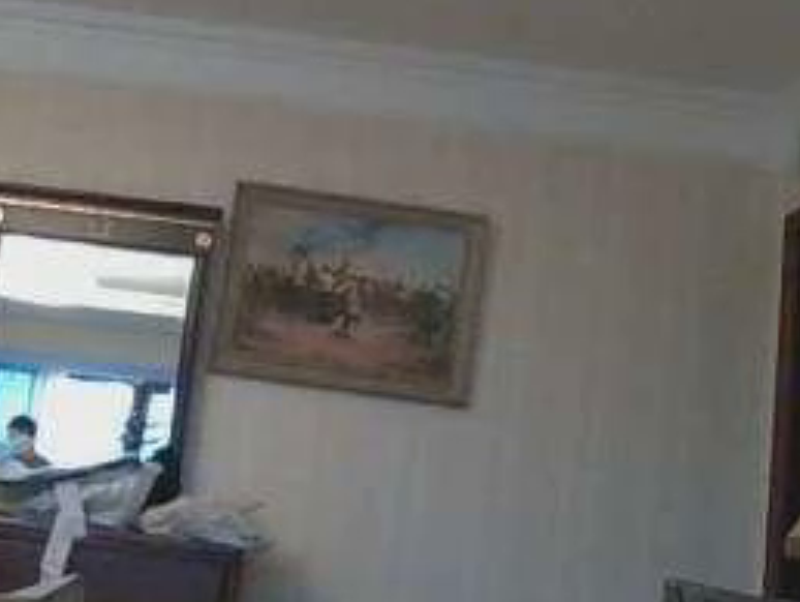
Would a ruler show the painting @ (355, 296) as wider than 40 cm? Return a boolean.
True
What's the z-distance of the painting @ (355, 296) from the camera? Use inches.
150.9 in
